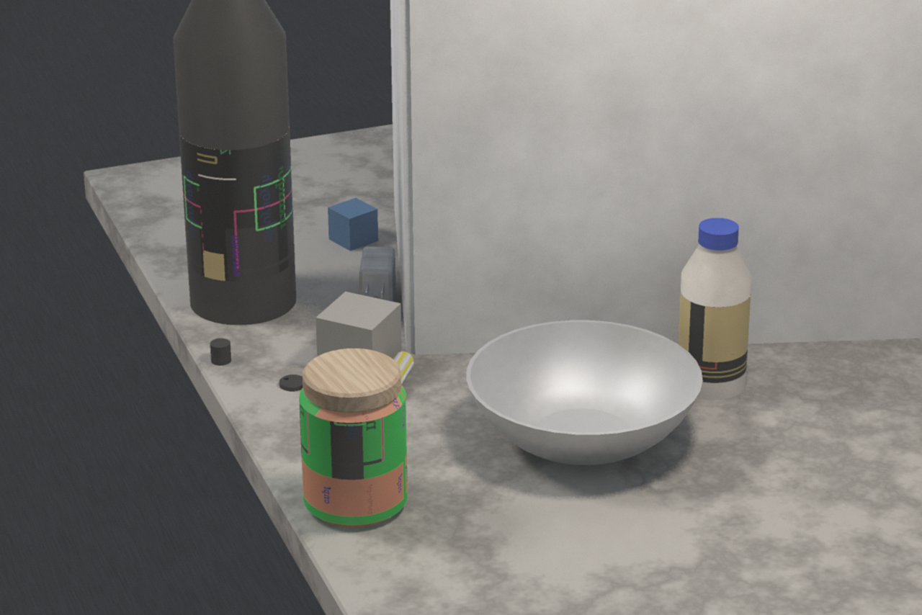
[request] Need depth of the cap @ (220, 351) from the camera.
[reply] 1.88 metres
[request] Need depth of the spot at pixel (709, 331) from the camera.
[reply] 1.81 metres
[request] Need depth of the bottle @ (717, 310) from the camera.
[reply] 1.80 metres
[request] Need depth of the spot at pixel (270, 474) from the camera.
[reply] 1.74 metres
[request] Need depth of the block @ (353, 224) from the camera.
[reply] 2.06 metres
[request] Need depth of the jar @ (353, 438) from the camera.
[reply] 1.64 metres
